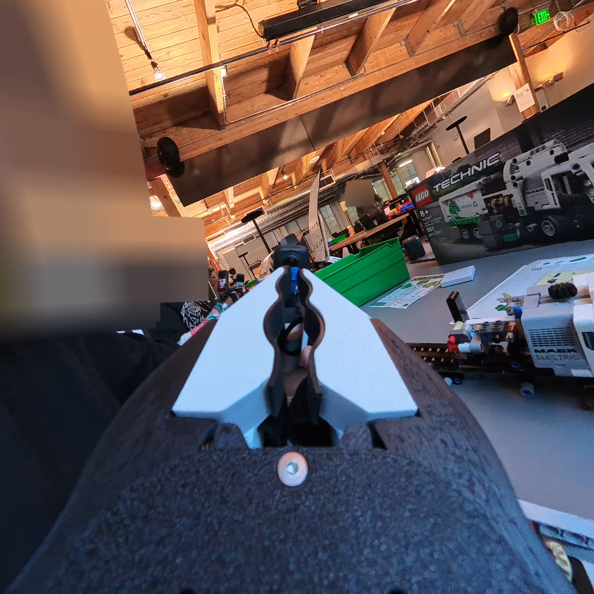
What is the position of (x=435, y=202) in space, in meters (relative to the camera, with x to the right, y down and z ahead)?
(0.288, -0.196, 0.519)

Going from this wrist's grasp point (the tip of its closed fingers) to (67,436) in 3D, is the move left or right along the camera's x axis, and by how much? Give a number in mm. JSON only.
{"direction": "left", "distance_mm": 205}

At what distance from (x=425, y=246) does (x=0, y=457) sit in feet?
3.181

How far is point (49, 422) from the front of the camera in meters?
0.220

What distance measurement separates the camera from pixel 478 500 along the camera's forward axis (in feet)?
0.159

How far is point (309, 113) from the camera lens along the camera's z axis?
4.225 metres

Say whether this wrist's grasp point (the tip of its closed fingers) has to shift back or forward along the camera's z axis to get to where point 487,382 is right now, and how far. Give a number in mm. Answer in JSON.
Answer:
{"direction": "forward", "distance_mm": 61}

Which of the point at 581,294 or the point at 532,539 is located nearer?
the point at 532,539

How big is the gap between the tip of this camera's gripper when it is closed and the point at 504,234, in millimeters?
482

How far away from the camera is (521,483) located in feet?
0.457

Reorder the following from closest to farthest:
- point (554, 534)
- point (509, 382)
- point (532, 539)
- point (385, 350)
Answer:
point (532, 539), point (385, 350), point (554, 534), point (509, 382)

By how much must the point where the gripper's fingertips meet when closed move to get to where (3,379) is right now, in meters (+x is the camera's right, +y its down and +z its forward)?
(-0.252, 0.086, 0.062)

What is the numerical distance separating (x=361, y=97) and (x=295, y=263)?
548.4 cm

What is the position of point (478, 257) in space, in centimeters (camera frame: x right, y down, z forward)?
(36.3, -7.9, 49.9)

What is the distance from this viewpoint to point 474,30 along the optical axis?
14.611 ft

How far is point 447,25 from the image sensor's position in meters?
4.316

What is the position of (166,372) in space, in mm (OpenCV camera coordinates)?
(-39, 23, 75)

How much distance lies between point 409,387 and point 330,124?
5.270 m

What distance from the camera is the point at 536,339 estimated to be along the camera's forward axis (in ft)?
0.529

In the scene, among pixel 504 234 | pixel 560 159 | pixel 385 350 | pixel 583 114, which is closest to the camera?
pixel 385 350

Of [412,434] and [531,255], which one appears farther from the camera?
[531,255]

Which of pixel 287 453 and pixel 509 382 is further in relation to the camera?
pixel 509 382

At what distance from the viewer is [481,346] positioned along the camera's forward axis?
201mm

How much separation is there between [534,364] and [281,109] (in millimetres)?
4889

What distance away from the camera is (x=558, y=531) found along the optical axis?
0.111 metres

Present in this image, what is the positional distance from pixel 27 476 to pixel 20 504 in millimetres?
18

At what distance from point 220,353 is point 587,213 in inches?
20.73
